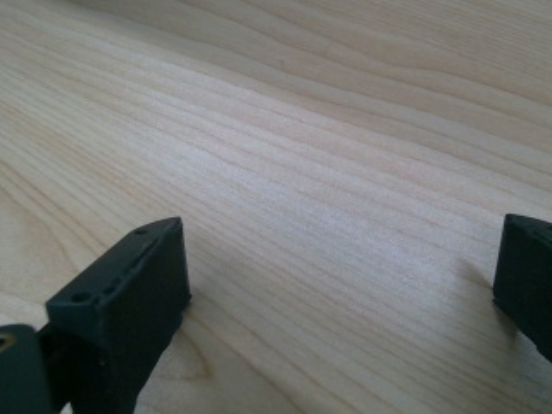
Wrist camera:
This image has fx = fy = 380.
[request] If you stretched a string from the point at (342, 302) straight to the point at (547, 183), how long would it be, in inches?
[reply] About 3.0 in
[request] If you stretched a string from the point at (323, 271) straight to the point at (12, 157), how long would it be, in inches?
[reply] About 4.3 in
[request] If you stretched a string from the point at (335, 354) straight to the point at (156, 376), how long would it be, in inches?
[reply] About 1.7 in
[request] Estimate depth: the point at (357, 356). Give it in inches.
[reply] About 3.6 in
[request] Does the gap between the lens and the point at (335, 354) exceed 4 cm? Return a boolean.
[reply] True
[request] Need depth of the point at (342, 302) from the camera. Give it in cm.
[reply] About 9.9 cm
